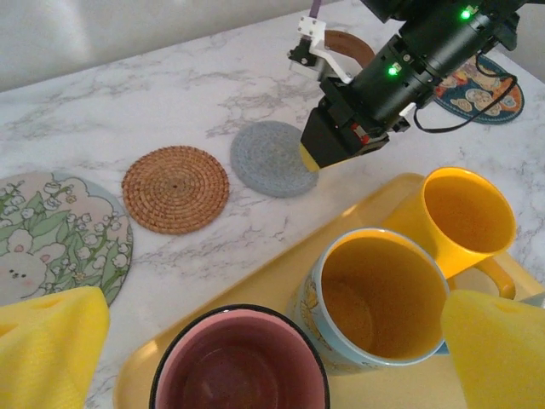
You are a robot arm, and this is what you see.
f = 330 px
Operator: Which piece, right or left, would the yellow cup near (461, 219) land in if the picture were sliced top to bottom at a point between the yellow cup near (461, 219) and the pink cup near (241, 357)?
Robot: right
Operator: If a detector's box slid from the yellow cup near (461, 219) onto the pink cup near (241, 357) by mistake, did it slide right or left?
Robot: left
